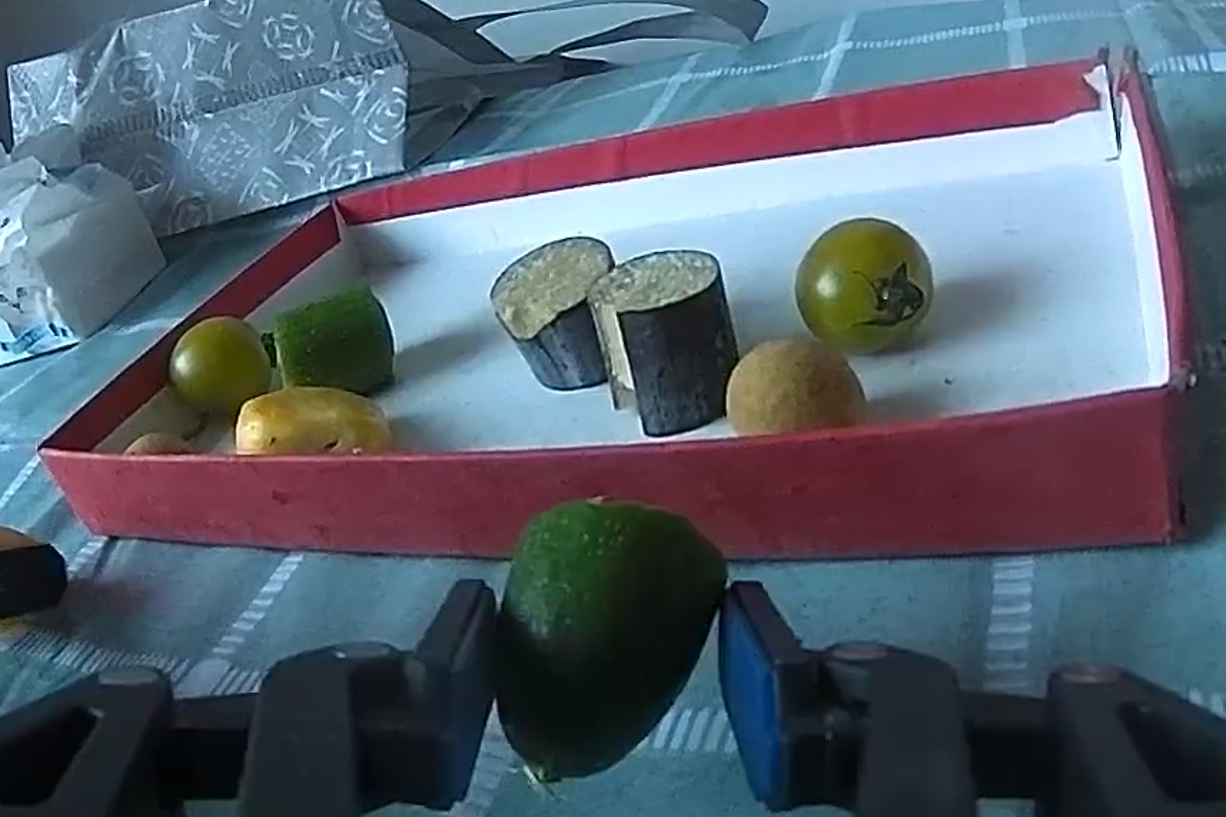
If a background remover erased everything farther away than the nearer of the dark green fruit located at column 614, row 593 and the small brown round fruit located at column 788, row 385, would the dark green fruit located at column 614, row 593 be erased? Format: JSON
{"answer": "no"}
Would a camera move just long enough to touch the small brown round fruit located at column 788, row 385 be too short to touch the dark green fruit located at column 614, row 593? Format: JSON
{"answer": "no"}
